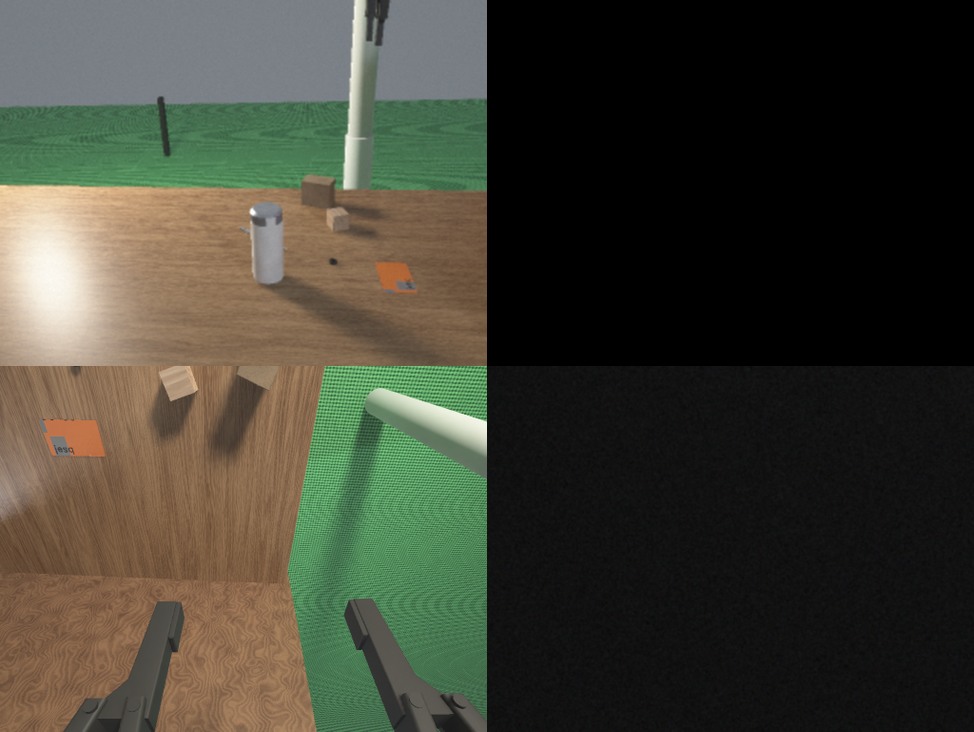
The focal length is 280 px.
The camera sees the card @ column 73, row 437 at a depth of 436 millimeters.
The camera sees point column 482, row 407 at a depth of 1071 millimeters.
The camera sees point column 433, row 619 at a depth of 1784 millimeters.
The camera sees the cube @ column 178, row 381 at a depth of 361 millimeters.
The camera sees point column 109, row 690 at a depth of 411 millimeters.
